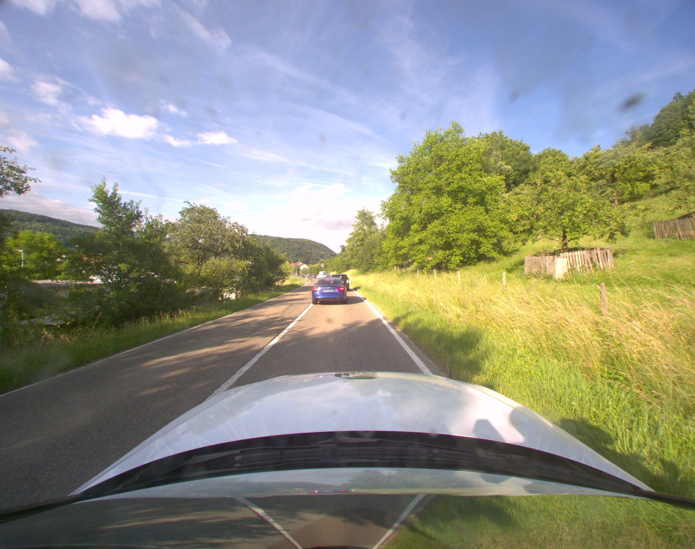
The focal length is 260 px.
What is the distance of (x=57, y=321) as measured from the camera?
22.6 feet

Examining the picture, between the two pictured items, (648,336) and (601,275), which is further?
(601,275)

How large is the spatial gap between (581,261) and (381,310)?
8319mm

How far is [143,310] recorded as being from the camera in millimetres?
9090

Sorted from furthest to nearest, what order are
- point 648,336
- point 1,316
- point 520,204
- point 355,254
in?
point 355,254
point 520,204
point 1,316
point 648,336

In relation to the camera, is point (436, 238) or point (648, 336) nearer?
point (648, 336)

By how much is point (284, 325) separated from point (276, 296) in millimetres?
11521

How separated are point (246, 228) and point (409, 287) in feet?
45.8

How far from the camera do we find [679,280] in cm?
711

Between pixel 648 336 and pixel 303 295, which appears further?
pixel 303 295

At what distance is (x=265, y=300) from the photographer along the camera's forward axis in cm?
1611

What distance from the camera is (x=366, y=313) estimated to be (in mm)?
10189

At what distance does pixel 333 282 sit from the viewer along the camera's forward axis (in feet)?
42.2

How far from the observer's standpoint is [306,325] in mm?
7848

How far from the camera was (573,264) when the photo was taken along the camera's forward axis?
1049 cm

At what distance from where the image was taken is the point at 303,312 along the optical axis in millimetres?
10700

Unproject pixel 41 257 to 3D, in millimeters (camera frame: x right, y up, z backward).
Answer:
(-38043, 1872, -31778)

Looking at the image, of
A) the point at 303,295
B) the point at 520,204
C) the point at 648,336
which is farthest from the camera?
the point at 303,295

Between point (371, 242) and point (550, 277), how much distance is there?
3784 cm

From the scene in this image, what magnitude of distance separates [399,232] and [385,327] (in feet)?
49.9

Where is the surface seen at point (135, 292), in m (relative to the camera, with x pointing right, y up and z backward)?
(-6.91, -0.61, -8.28)

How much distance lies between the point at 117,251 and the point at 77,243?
4.44ft

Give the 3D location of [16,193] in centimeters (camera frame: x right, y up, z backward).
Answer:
(-1193, 277, -924)
